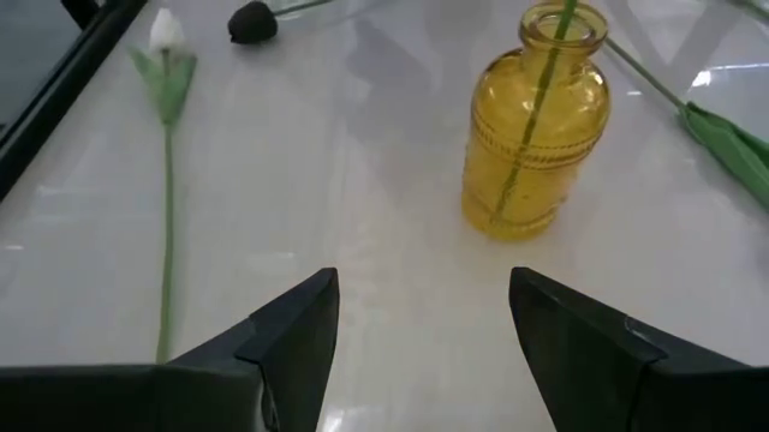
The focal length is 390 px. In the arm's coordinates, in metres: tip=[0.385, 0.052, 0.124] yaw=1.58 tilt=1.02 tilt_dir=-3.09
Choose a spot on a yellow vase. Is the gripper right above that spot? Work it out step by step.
Yellow vase: at (537, 120)
Spot straight below the gripper: (424, 399)
Gap right in the picture ~ 0.057 m
Gap up in the picture ~ 0.092 m
Picture right, in the arm's axes = (cos(yaw), sin(yaw)) = (cos(1.58), sin(1.58)) = (-0.009, 1.000)
Picture up, in the arm's axes = (-sin(yaw), cos(yaw)) = (-1.000, -0.009)
Move = gap right * picture right + gap up * picture up = 0.057 * (-0.009, 1.000) + 0.092 * (-1.000, -0.009) = (-0.093, 0.056) m
Target = tip + move = (0.385, 0.052) + (-0.093, 0.056) = (0.292, 0.108) m
Length of the move = sqrt((-0.093)**2 + 0.056**2) = 0.109 m
Lined up (within 0.02 m)? 0.109 >= 0.02, so no
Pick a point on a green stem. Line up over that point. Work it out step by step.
Green stem: at (554, 49)
Spot straight below the gripper: (424, 399)
Gap right in the picture ~ 0.061 m
Gap up in the picture ~ 0.105 m
Picture right, in the arm's axes = (cos(yaw), sin(yaw)) = (cos(1.58), sin(1.58)) = (-0.009, 1.000)
Picture up, in the arm's axes = (-sin(yaw), cos(yaw)) = (-1.000, -0.009)
Move = gap right * picture right + gap up * picture up = 0.061 * (-0.009, 1.000) + 0.105 * (-1.000, -0.009) = (-0.106, 0.060) m
Target = tip + move = (0.385, 0.052) + (-0.106, 0.060) = (0.279, 0.112) m
Length of the move = sqrt((-0.106)**2 + 0.060**2) = 0.122 m
Already lined up (within 0.02 m)? 0.122 >= 0.02, so no
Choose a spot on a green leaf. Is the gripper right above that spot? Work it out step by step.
Green leaf: at (738, 149)
Spot straight below the gripper: (424, 399)
Gap right in the picture ~ 0.221 m
Gap up in the picture ~ 0.148 m
Picture right, in the arm's axes = (cos(yaw), sin(yaw)) = (cos(1.58), sin(1.58)) = (-0.009, 1.000)
Picture up, in the arm's axes = (-sin(yaw), cos(yaw)) = (-1.000, -0.009)
Move = gap right * picture right + gap up * picture up = 0.221 * (-0.009, 1.000) + 0.148 * (-1.000, -0.009) = (-0.150, 0.220) m
Target = tip + move = (0.385, 0.052) + (-0.150, 0.220) = (0.235, 0.272) m
Length of the move = sqrt((-0.150)**2 + 0.220**2) = 0.266 m
Lined up (within 0.02 m)? 0.266 >= 0.02, so no
